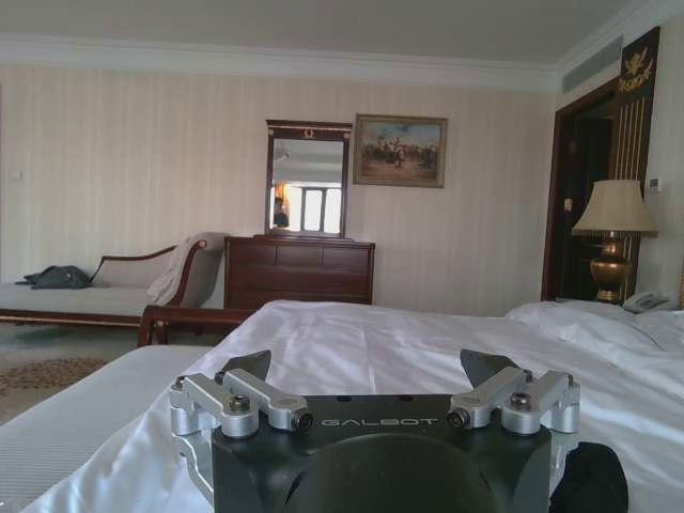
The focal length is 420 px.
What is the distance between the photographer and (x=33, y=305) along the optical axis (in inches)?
118.22

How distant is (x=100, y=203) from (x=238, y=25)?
191.5 cm

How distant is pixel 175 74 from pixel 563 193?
347.7 centimetres

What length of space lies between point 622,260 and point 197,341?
3096 mm

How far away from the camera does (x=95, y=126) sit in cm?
363.2

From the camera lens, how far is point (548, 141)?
3.69 meters

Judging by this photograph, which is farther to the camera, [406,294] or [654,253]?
[406,294]

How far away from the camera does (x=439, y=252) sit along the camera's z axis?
3740 mm

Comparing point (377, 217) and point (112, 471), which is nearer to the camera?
point (112, 471)

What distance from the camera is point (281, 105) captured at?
143.66 inches

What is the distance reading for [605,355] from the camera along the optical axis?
3.880 ft

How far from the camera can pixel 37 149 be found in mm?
3635

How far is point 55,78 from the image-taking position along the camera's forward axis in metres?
3.60

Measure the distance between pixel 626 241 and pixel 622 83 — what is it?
104.5cm

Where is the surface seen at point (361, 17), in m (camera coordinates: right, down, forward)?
(0.136, -1.763, 3.007)

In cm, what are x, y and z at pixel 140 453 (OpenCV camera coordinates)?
(-26.4, 24.9, 54.6)

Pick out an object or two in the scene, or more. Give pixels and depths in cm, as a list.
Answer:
- garment [590,484]: 48.2 cm

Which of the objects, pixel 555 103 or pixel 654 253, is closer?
pixel 654 253
